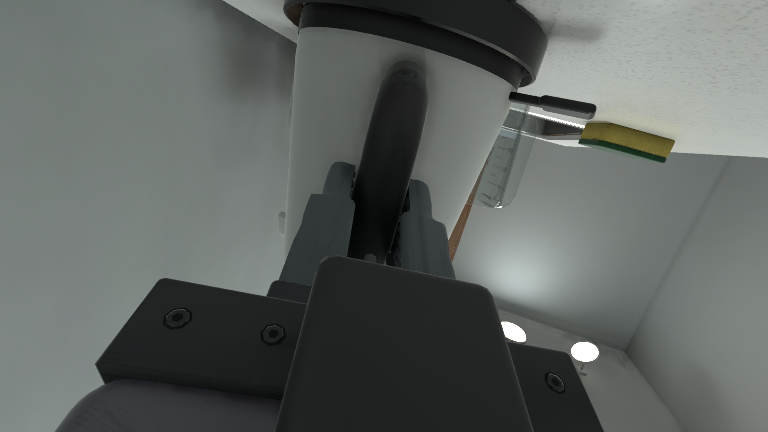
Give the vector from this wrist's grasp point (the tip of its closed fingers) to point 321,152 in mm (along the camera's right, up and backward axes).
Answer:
(-33, 29, -43)

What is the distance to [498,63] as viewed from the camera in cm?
18.4

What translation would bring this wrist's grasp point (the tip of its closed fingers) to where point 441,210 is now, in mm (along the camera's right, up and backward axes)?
(42, -6, -59)

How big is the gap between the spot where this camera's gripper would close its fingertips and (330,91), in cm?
7.3

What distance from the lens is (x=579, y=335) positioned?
3.535 m

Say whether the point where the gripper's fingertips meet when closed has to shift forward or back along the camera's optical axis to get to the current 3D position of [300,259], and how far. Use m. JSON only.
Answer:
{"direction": "back", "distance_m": 0.063}

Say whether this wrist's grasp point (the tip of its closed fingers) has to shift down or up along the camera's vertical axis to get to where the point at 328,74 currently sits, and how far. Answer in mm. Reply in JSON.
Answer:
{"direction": "up", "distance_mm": 70}

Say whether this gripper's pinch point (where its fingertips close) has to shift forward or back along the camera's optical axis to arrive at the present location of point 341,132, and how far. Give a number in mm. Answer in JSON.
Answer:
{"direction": "forward", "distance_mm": 33}

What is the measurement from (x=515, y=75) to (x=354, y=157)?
0.109 m

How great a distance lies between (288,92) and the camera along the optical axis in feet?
1.866

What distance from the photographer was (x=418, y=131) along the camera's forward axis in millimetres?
131

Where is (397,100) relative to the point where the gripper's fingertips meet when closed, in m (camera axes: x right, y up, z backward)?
(0.010, 0.035, 0.030)

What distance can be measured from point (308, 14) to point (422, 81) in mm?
101

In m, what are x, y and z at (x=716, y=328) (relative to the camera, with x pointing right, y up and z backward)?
(2.523, -0.854, -2.532)

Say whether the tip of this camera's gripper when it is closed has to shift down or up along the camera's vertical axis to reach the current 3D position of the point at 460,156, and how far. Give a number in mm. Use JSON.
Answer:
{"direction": "up", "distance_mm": 27}

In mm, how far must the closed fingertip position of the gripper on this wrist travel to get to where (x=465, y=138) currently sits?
75

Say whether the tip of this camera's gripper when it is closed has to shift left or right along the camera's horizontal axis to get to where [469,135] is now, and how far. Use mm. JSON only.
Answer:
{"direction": "right", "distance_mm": 55}

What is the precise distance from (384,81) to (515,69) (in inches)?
3.99

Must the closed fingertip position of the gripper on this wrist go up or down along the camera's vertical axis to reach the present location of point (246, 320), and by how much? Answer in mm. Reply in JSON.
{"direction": "down", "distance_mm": 30}

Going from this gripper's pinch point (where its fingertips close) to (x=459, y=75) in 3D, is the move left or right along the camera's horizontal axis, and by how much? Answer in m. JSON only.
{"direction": "right", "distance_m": 0.044}
